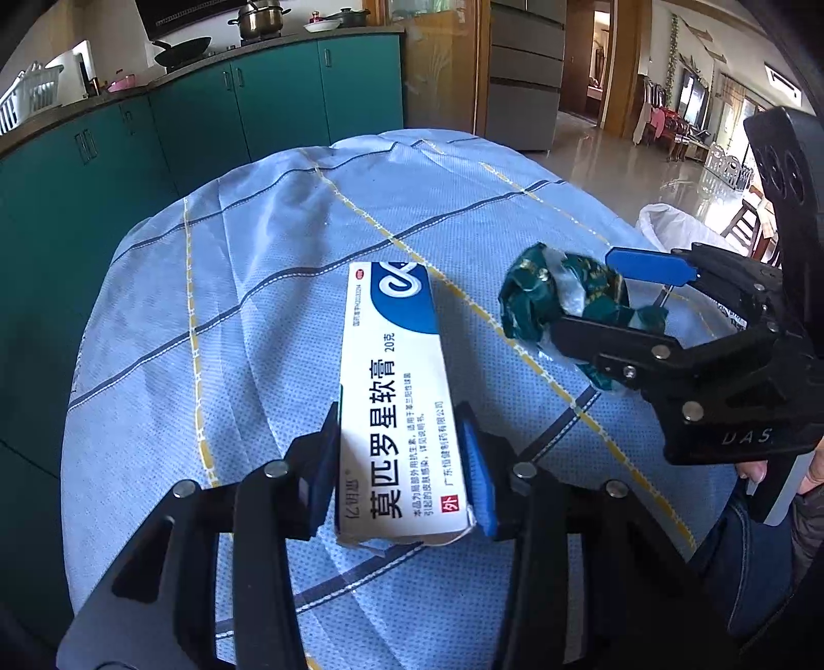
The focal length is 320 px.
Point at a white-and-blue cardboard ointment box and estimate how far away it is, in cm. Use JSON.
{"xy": [401, 489], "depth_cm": 8.9}
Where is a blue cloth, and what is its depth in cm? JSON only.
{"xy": [273, 233], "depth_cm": 22.2}
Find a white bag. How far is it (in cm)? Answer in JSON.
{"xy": [659, 219], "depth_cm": 31.4}
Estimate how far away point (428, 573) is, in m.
0.09
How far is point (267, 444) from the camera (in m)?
0.12
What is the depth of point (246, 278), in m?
0.20
